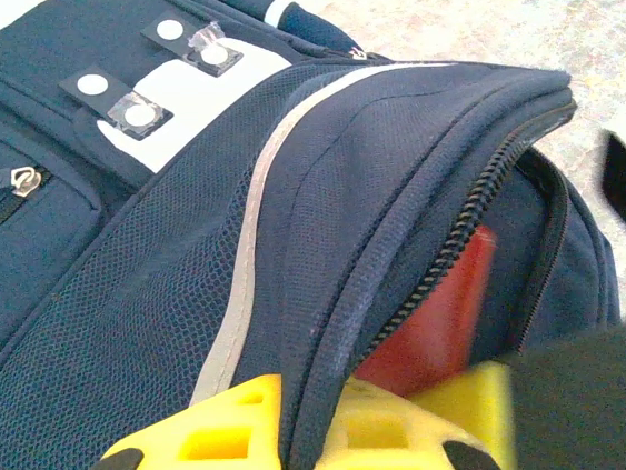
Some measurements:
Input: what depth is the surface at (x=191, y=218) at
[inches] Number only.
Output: 7.2
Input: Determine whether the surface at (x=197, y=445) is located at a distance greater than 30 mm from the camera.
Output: yes
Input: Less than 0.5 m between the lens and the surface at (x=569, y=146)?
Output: yes
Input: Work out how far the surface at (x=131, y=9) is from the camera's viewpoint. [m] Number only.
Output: 0.260
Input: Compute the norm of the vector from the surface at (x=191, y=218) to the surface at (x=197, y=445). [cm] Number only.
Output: 12.7
